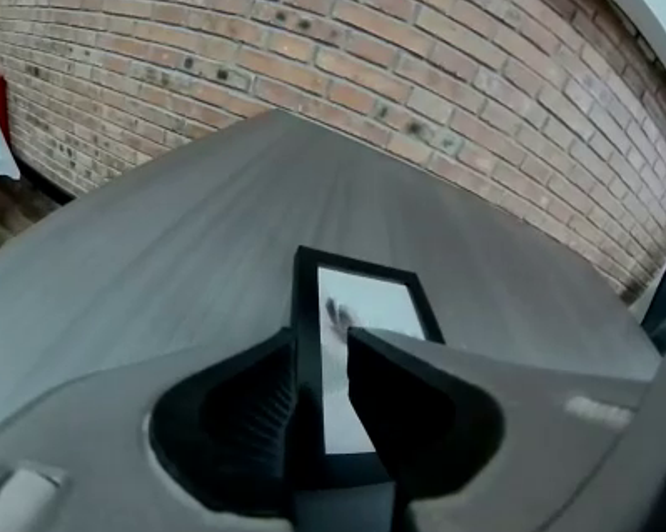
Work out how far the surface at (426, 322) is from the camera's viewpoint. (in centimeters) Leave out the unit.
20.0
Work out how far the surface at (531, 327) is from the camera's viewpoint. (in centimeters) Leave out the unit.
27.2
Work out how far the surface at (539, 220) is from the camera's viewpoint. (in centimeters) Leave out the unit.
66.6
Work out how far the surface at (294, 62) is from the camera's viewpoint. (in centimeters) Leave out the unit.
46.5
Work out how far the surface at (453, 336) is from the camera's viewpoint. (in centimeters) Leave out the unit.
21.9
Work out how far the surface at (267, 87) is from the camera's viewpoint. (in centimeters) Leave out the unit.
50.8
